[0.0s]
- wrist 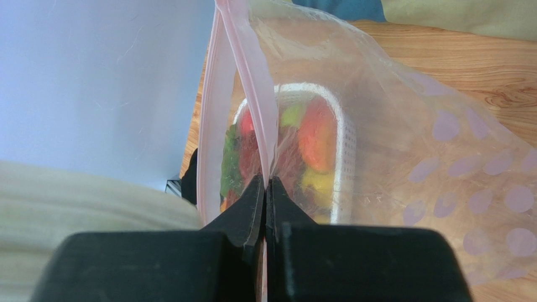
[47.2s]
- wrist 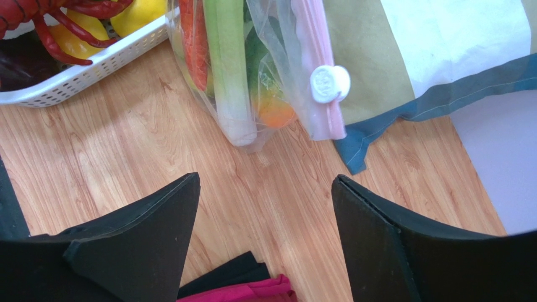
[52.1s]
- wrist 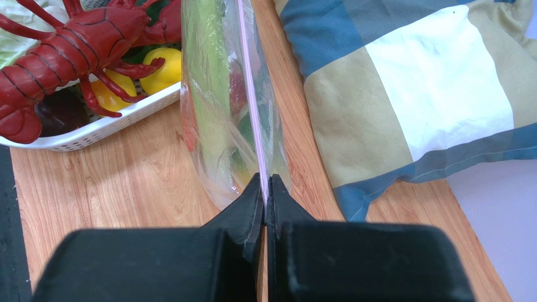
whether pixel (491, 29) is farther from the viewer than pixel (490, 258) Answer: No
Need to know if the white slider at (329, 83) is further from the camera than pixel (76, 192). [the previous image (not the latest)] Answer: No
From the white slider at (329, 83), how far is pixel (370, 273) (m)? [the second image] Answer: 0.077 m
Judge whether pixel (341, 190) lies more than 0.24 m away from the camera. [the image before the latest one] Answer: No
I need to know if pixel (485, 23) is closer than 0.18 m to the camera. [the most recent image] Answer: No
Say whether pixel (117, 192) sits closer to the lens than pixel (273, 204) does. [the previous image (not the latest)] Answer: Yes
